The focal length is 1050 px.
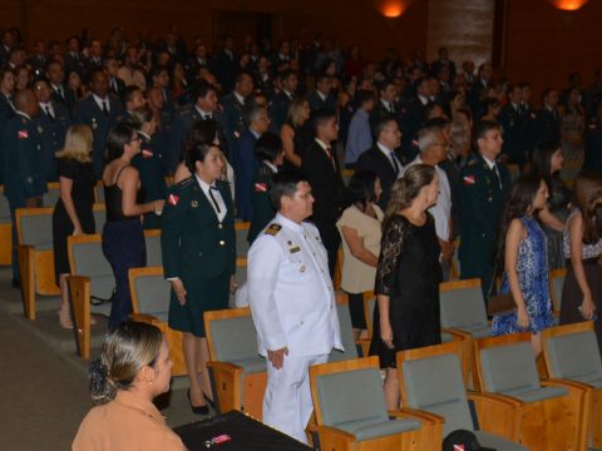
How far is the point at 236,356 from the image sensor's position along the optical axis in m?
5.36

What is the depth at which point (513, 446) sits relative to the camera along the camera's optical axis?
15.6ft

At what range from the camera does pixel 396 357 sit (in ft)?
16.4

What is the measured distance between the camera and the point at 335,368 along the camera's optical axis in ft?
15.6

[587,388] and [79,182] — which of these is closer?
[587,388]

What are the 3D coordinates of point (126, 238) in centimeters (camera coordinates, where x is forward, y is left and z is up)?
(605, 102, -8)

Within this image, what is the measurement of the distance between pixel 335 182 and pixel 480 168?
0.98 metres

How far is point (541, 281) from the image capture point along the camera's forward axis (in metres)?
5.79

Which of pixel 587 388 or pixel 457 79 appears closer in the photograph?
pixel 587 388

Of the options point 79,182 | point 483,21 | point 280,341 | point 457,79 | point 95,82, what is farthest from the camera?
point 483,21

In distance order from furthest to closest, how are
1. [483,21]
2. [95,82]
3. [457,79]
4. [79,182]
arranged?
1. [483,21]
2. [457,79]
3. [95,82]
4. [79,182]

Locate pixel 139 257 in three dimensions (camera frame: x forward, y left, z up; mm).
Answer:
(6136, 951, -189)

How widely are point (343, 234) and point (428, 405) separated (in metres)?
1.23

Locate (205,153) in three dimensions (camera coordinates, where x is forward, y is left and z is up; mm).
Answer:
(5386, 495, 372)

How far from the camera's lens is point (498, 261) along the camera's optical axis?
19.9ft

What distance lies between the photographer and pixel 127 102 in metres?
8.02

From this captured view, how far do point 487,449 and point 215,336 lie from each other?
163 cm

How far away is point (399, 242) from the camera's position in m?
4.99

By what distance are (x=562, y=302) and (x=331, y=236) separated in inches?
61.3

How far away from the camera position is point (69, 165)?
641 centimetres

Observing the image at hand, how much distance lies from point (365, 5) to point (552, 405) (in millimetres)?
15483

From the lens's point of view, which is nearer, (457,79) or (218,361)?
(218,361)

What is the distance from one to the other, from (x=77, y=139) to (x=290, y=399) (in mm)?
2380
